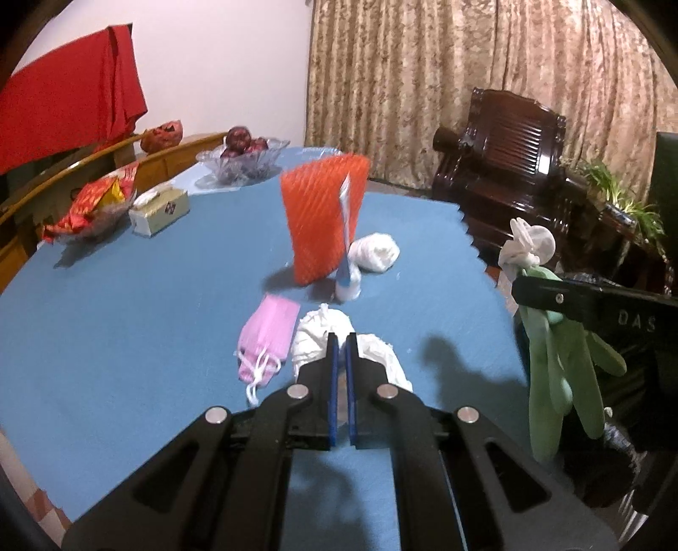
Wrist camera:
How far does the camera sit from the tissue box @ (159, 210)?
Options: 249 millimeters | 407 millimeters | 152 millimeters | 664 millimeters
407 millimeters
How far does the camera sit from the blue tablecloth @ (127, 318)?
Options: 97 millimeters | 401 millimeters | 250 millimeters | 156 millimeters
250 millimeters
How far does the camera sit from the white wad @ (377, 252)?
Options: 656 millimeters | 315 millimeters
315 millimeters
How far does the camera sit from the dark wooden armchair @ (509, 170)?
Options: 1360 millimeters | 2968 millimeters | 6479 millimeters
1360 millimeters
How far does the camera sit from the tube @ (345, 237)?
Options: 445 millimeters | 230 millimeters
230 millimeters
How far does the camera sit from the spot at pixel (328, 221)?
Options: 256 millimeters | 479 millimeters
256 millimeters
